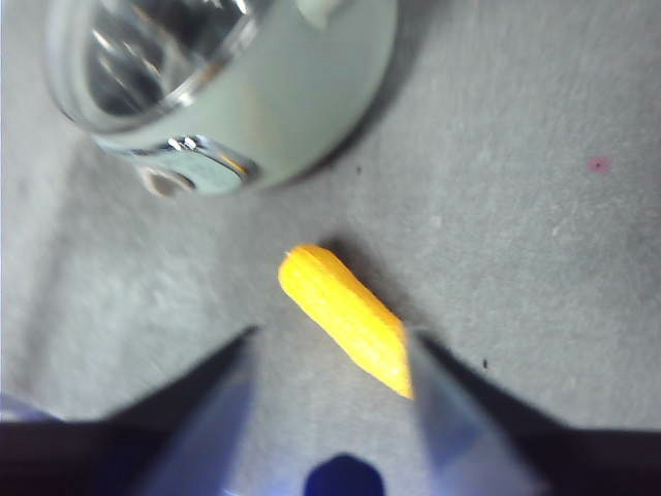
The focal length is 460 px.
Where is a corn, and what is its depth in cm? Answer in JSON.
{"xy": [313, 276], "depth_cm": 31.9}
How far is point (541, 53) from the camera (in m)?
0.30
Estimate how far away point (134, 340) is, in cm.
44.2
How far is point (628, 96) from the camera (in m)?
0.27
